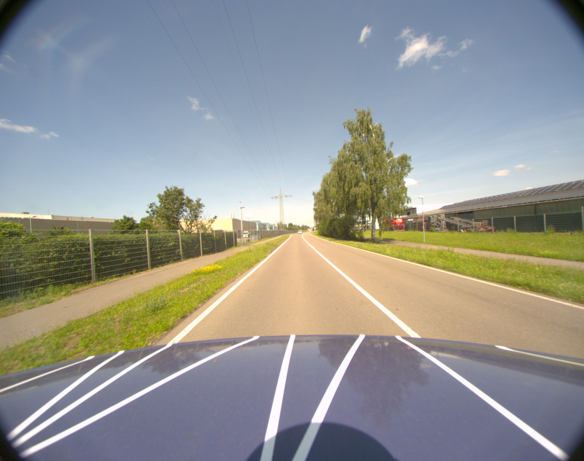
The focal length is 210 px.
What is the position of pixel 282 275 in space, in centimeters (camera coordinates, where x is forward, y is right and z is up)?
(786, -41, -163)

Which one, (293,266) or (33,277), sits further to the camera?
(293,266)

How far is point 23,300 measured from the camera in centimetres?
508

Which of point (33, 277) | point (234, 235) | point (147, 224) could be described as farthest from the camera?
point (147, 224)

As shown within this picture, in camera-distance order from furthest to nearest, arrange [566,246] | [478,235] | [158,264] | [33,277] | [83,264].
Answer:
[478,235] → [566,246] → [158,264] → [83,264] → [33,277]

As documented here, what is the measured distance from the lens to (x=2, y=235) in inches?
252

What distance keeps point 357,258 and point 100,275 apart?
475 inches

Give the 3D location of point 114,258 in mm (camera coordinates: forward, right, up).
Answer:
(8647, -7540, -1102)

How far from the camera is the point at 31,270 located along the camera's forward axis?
20.3ft

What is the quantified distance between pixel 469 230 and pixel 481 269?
27731mm

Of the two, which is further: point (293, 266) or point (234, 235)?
point (234, 235)

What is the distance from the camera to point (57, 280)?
6773 millimetres

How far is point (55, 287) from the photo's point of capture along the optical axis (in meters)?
6.40

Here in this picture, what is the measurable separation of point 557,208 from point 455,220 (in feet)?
40.7

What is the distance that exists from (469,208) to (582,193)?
13.2 m

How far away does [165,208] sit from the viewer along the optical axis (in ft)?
47.3

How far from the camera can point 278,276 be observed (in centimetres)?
778

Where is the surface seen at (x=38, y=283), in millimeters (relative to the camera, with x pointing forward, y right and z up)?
(6305, -7832, -1552)

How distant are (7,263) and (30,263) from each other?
0.43 metres

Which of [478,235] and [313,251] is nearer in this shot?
[313,251]

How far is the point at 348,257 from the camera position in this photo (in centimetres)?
1228

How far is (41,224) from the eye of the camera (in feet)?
207

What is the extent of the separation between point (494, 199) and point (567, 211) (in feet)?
74.8
